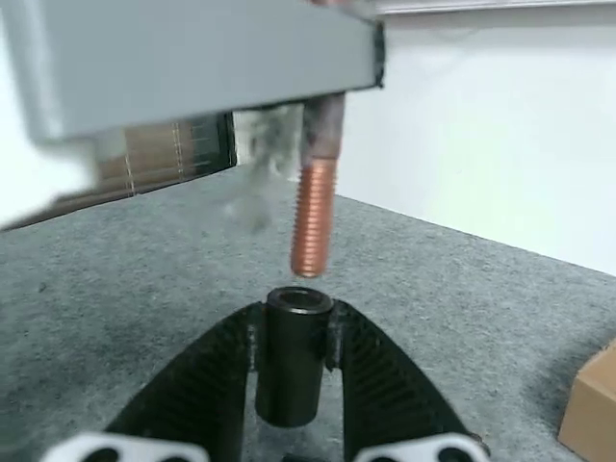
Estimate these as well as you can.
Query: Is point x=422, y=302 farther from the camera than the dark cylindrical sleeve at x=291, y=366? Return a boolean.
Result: true
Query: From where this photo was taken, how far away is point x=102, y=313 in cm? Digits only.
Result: 38.9
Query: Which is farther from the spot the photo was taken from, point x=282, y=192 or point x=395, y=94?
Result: point x=282, y=192
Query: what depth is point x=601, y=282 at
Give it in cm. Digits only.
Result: 42.2
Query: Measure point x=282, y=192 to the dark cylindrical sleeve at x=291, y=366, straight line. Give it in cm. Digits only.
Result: 58.2
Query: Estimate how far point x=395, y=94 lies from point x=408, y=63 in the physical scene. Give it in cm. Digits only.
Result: 4.1
